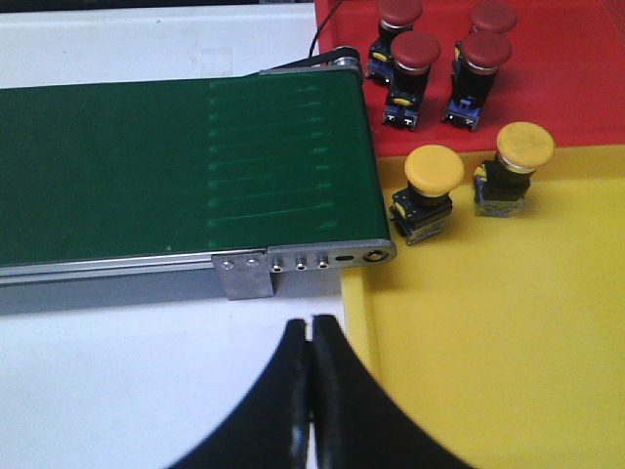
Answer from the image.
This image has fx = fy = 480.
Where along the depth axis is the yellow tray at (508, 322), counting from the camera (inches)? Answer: It's roughly 13.2 inches from the lens.
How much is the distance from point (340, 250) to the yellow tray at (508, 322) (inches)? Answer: Close to 5.4 inches.
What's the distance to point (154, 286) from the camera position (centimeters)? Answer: Estimated at 35.7 centimeters.
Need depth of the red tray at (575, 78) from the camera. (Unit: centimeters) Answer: About 45.9 centimeters from the camera.
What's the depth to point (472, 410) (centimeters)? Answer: It's 30.7 centimeters away.
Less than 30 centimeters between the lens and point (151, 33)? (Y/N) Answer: N
